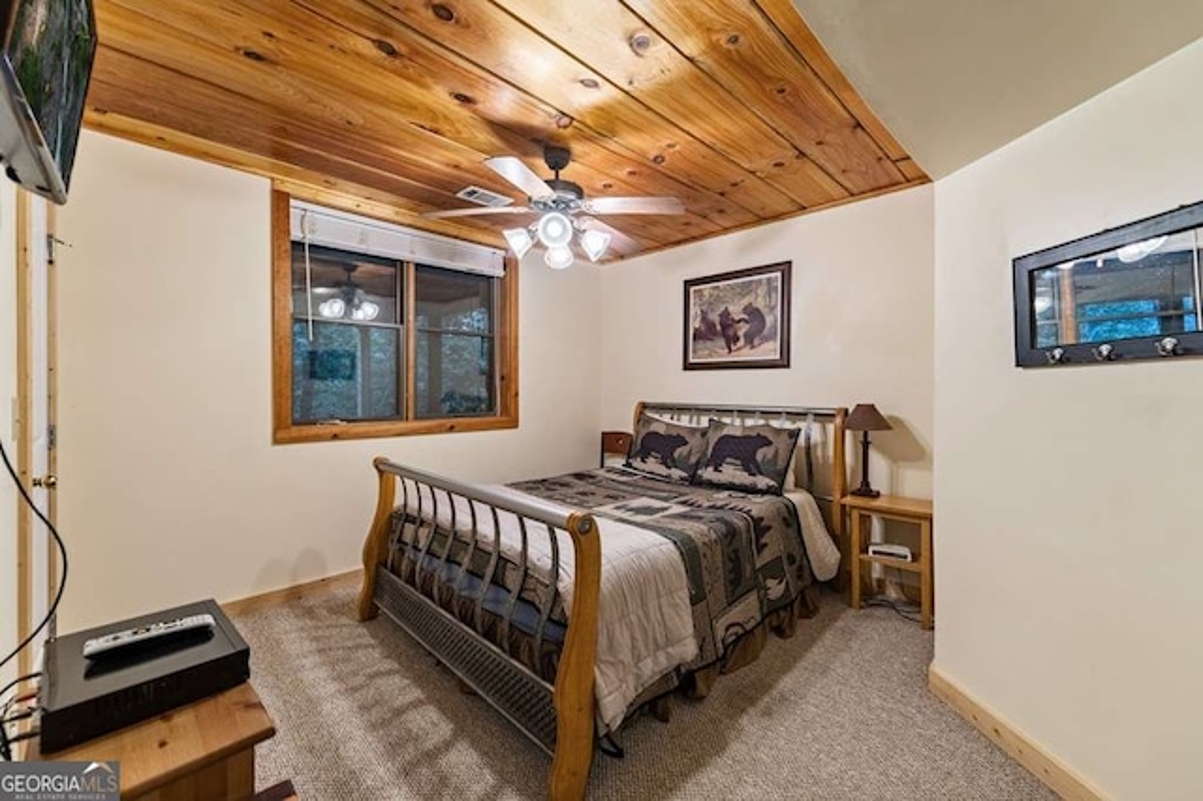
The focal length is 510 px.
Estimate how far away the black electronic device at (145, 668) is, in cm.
91.4
